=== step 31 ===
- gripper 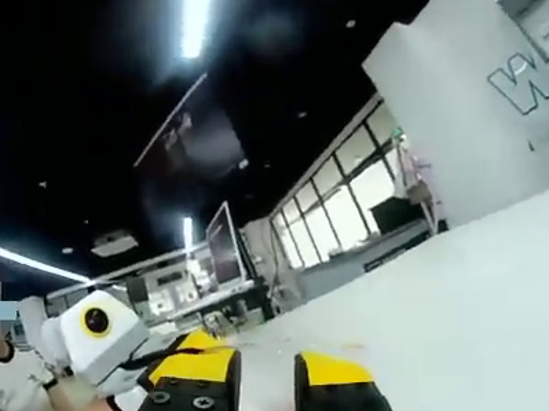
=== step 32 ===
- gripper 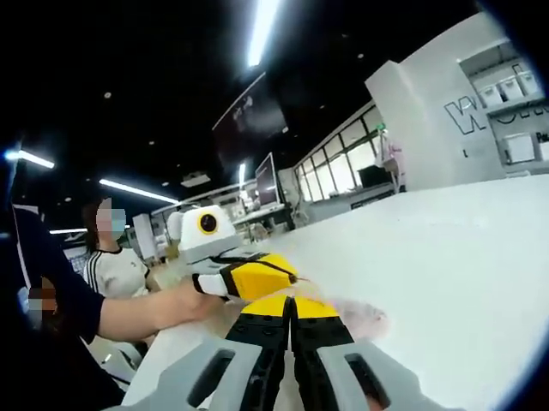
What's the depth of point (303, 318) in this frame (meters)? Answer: ~0.08 metres
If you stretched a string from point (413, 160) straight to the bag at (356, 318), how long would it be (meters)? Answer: ~2.61 metres
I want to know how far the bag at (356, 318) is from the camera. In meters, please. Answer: ~0.15 metres
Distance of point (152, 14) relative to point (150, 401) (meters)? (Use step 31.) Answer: ~2.11 metres
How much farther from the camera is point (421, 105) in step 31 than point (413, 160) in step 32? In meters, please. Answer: 0.34 metres
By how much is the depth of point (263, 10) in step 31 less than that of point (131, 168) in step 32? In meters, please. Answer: 0.86 metres
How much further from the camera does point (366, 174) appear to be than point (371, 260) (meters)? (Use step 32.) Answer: ~2.89 metres
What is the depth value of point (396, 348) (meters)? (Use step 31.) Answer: ~0.26 metres
